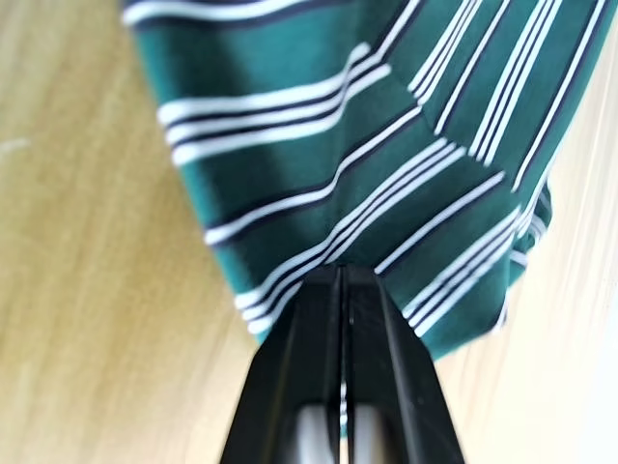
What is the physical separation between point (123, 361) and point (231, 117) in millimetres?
70

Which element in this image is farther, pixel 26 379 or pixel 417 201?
pixel 417 201

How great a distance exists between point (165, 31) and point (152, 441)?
4.24 inches

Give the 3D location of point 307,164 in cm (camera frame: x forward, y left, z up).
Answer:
(8.5, 0.2, 2.4)

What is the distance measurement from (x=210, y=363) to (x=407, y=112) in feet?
0.357

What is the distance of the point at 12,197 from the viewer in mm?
61

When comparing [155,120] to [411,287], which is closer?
[155,120]

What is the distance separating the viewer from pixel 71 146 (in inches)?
2.63

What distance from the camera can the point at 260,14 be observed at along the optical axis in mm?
77

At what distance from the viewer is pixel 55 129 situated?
0.065 metres

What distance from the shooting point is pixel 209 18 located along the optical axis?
0.235 feet

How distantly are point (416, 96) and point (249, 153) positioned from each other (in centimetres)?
7.0

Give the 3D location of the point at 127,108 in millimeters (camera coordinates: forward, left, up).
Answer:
(72, 46, 34)

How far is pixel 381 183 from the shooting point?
10.6 centimetres

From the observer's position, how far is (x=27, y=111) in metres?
0.061

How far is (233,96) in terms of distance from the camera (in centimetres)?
7.8

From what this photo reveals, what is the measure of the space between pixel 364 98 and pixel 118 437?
124mm

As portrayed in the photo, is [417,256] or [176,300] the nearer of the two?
[176,300]

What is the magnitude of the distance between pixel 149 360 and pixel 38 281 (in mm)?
32

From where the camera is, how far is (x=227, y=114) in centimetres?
7.8

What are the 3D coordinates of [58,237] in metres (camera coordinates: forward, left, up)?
(0.067, 0.059, 0.003)
